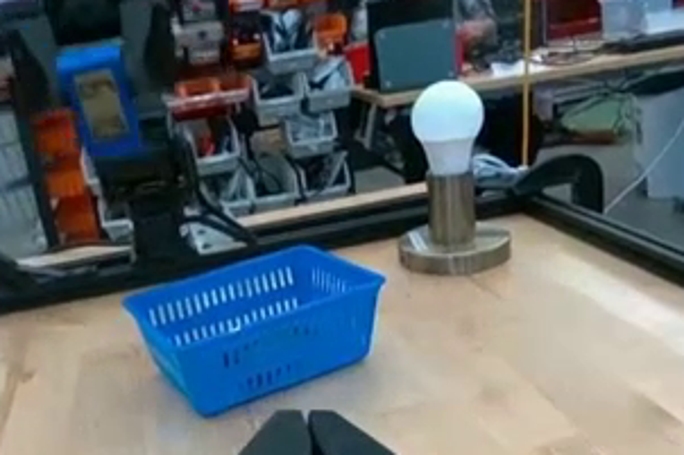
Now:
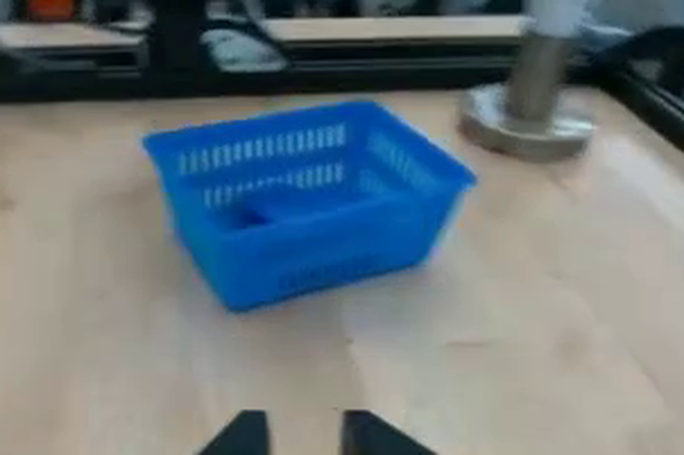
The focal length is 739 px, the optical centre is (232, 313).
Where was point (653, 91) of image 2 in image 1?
[566, 208]
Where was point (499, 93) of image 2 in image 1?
[426, 229]
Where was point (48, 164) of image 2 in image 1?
[59, 344]
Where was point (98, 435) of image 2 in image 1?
out of view
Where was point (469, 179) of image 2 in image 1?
[382, 281]
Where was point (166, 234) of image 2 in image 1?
[153, 375]
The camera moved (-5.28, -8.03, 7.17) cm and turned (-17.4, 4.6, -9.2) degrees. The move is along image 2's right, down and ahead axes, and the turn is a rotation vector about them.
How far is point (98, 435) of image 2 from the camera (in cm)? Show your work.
Match in image 1: out of view, so can't triangulate
Depth ≈ 32.1 cm
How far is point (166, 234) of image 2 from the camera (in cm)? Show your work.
Match in image 1: (153, 375)
Lens distortion: small
Without the rotation = (153, 375) rotated by (17.4, -4.6, 9.2) degrees = (99, 129)
Shift in y = 129 - 234 = -105 px
Pixels from centre = 129 - 313 = -184 px
Depth = (focal length × move down - pixels from centre × move ahead) / shift = (739 × (-8.03) - (-184) × 7.17) / (-105) = (-5934.17 - (-1319.28)) / (-105) = -4614.89 / (-105) = 44.0 cm
